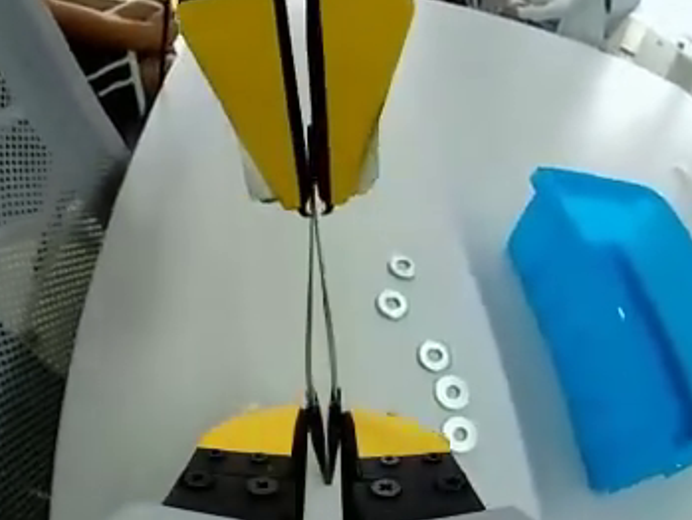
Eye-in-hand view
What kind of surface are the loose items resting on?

They are resting on a smooth, whitish tabletop with a curved edge.

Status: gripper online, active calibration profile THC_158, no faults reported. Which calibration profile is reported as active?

The active calibration profile is THC_158.

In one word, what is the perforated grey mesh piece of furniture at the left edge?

Chair

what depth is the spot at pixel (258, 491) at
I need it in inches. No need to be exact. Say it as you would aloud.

Three inches

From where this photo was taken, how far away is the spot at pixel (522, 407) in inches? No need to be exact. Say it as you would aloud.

Seven inches

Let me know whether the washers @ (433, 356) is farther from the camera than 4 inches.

Yes

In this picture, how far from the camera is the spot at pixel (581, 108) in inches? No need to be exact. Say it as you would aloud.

Seventeen inches

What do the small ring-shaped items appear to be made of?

They appear to be made of shiny metal.

